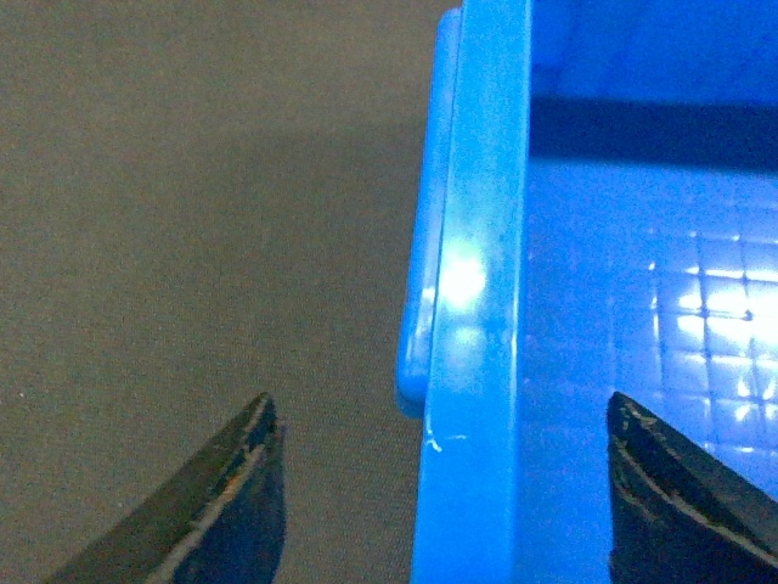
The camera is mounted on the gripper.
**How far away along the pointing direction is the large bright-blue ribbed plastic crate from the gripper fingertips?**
About 15.6 centimetres.

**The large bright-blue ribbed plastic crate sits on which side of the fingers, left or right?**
Right.

